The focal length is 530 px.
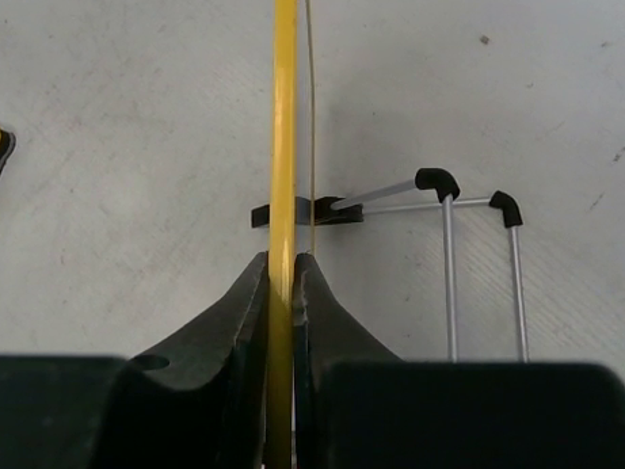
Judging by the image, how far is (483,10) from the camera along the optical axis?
0.355 m

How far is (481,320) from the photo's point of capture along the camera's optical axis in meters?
0.333

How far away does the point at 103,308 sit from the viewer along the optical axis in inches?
16.04

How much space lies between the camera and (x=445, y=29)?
0.361 meters

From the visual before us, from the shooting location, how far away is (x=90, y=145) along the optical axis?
1.411 ft

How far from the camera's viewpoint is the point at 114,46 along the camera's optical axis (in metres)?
0.436

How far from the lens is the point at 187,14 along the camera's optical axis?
420mm

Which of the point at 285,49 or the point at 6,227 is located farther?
the point at 6,227

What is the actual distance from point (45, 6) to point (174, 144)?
0.199 m

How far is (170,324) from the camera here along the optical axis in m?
0.391

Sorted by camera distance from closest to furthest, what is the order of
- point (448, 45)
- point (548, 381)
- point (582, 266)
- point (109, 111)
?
1. point (548, 381)
2. point (582, 266)
3. point (448, 45)
4. point (109, 111)

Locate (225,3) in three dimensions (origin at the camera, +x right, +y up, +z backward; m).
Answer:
(-0.069, 0.184, -0.411)

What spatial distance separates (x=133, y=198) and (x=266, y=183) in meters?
0.111

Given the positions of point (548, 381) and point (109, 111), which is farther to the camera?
point (109, 111)

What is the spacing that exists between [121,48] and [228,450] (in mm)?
427

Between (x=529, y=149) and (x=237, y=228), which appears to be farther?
(x=237, y=228)

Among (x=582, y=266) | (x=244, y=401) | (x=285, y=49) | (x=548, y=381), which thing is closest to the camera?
(x=548, y=381)

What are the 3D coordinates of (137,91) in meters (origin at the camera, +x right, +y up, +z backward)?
(-0.142, 0.117, -0.424)

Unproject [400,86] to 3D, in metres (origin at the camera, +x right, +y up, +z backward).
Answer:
(0.061, 0.103, -0.365)

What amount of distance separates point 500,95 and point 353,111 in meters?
0.099

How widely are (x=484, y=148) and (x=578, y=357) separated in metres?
0.139

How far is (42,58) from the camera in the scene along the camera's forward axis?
1.495 feet

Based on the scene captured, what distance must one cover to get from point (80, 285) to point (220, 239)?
0.123m
